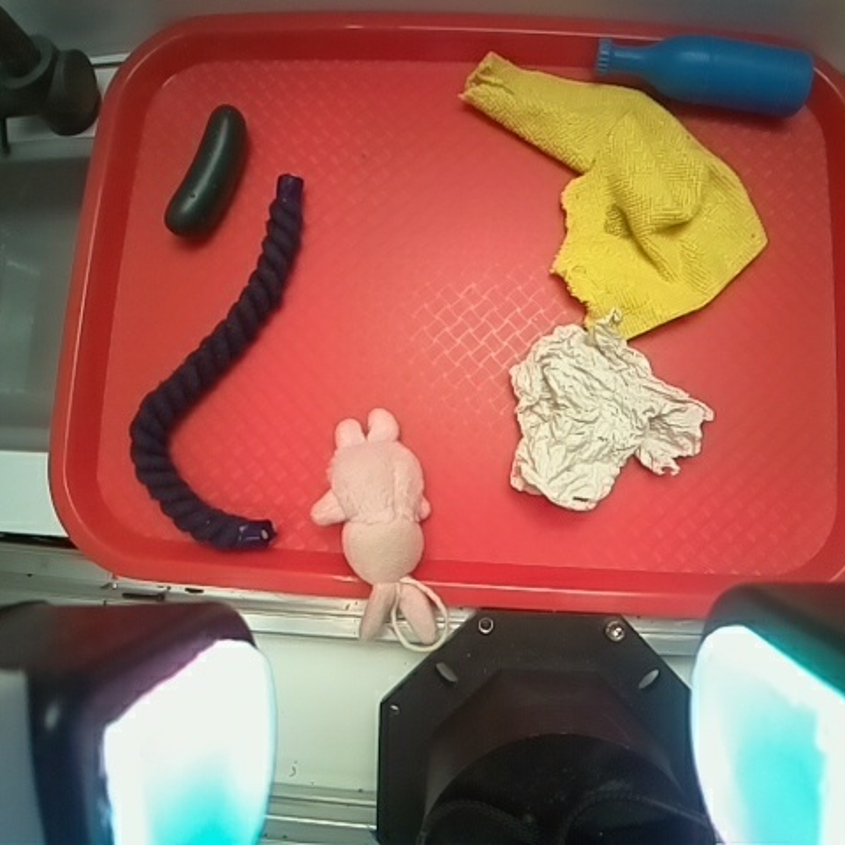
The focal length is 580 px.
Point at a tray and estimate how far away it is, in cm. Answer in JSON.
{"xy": [423, 289], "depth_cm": 31.0}
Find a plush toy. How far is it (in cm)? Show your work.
Pixel: (375, 497)
Edges: (350, 420), (400, 640)
Apparent size = √((400 - 350)² + (640 - 420)²) = 226 px
Real size ≈ 11.2 cm
Distance from the camera = focal length · real size / apparent size = 580 · 11.2 / 226 = 28.7 cm
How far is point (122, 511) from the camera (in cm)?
30.6
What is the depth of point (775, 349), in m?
0.306
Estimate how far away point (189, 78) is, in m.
0.326
